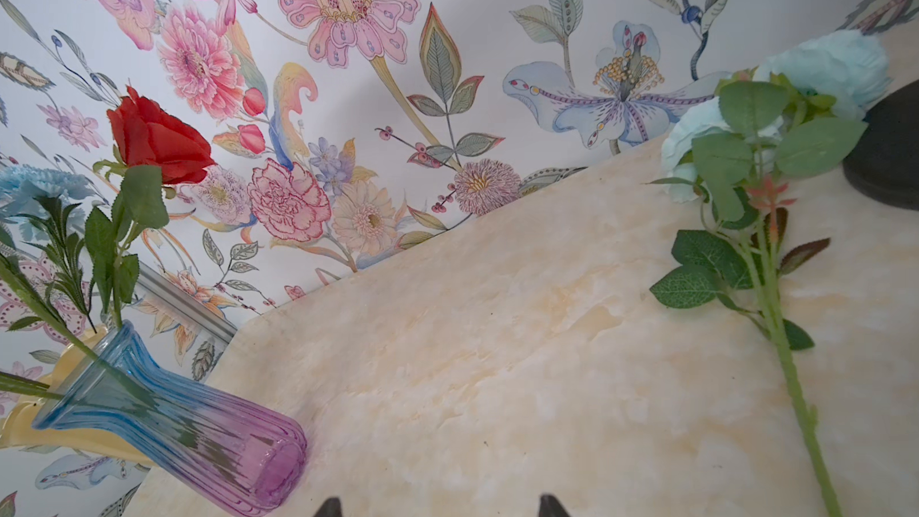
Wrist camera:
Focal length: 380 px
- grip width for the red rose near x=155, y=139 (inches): 1.6
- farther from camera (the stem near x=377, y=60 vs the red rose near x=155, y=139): stem
